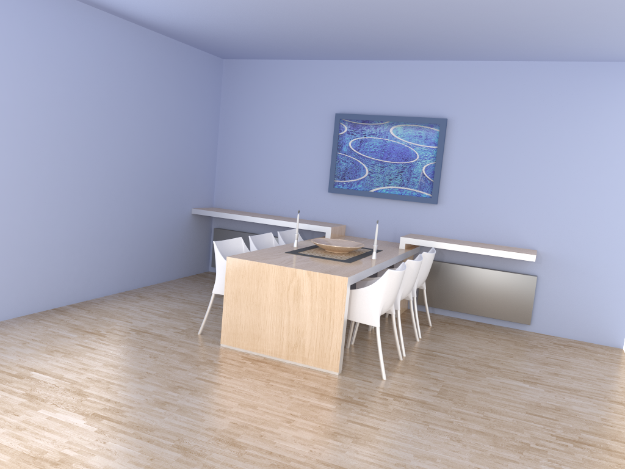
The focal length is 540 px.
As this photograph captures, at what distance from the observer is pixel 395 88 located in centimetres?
592

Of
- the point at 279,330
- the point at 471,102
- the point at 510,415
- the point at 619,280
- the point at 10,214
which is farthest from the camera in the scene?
the point at 471,102

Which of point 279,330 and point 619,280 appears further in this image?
point 619,280

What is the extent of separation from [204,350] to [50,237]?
179 centimetres

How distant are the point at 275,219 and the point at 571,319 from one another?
326cm

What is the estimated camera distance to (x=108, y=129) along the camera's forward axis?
5168 millimetres

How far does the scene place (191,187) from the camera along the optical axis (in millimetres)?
6501

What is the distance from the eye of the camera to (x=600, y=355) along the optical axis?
4945 mm

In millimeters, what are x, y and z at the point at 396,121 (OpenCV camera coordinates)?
(910, -1222, 5872)

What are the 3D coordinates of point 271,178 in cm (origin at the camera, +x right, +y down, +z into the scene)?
(-50, -69, 661)

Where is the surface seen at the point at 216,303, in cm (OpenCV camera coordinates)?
(-98, 71, 552)

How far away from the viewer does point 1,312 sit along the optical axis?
438cm

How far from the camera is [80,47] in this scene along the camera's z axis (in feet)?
15.6

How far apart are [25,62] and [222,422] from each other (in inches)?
128

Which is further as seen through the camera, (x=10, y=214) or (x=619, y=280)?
(x=619, y=280)

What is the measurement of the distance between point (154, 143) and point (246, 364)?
2931mm

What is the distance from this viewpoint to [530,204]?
5.46 m

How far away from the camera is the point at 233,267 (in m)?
4.17

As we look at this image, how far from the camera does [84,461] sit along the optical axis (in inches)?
99.7

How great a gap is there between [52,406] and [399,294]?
264 centimetres

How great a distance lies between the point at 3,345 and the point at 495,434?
3.38 meters

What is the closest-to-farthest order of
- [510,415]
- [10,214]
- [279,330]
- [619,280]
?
[510,415] < [279,330] < [10,214] < [619,280]

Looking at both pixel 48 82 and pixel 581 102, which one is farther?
pixel 581 102
